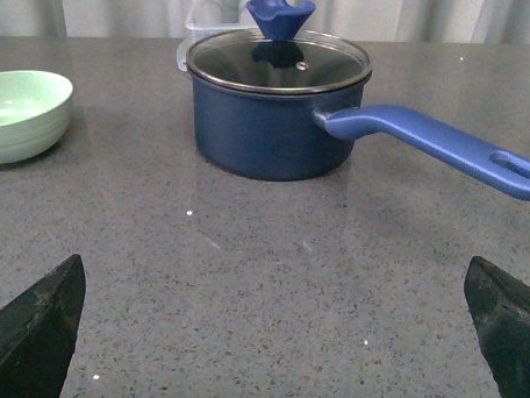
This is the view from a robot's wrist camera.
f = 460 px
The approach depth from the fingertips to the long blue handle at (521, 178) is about thirteen centimetres.
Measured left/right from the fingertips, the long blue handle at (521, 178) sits fifteen centimetres to the right.
